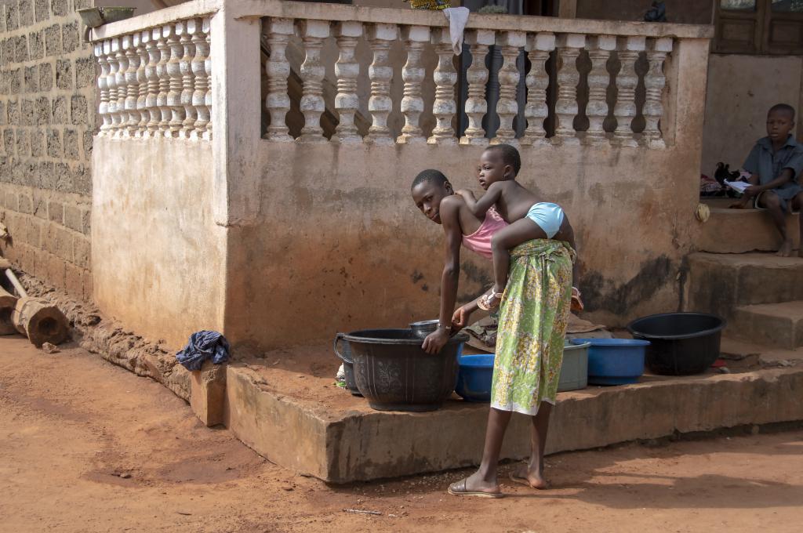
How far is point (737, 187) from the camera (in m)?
7.461
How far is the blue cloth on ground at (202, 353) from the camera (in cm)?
586.7
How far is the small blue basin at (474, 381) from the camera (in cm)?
525.4
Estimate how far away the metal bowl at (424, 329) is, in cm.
558.2
